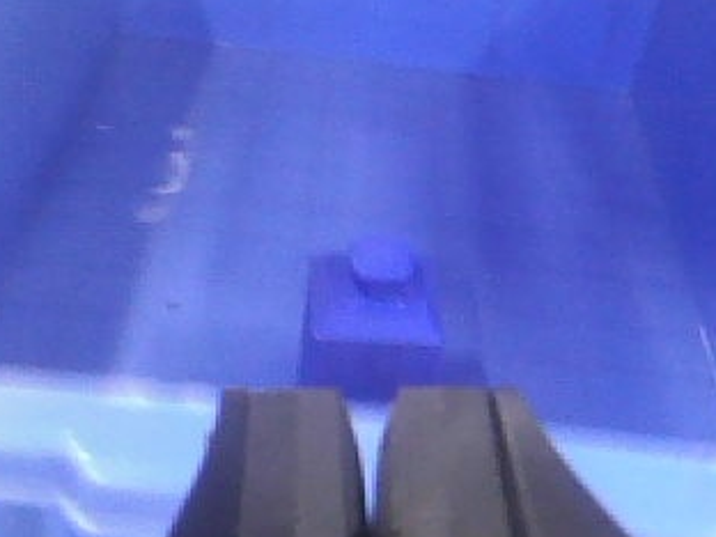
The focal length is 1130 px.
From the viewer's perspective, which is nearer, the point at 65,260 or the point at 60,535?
the point at 60,535

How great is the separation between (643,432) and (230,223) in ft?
0.678

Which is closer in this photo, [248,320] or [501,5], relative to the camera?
[248,320]

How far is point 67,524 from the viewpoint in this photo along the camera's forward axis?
22.8 cm

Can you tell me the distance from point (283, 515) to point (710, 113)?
48.4 cm

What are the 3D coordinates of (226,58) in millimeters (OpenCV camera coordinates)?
(-76, -121, 650)

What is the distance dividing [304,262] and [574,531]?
0.432m

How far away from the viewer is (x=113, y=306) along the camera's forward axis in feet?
1.573

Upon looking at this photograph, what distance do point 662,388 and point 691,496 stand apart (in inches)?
10.14

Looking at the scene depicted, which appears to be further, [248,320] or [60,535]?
[248,320]

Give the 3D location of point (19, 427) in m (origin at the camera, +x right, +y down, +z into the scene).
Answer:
(-0.064, 0.030, 0.220)

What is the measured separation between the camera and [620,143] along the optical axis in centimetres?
62.5

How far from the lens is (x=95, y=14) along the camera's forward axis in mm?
590

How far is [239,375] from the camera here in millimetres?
460

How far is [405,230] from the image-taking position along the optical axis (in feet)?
1.787

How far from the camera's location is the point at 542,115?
2.097 ft

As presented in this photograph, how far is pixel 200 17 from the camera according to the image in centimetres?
65.0

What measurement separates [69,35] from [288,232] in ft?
0.473

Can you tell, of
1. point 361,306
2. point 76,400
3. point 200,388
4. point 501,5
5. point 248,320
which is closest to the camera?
point 76,400

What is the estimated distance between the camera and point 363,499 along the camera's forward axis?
9.6 cm

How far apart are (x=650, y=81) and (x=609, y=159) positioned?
0.056 meters

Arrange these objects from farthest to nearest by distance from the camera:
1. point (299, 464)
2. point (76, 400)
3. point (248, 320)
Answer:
1. point (248, 320)
2. point (76, 400)
3. point (299, 464)

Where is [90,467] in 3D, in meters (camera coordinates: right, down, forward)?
(-0.049, 0.037, 0.217)
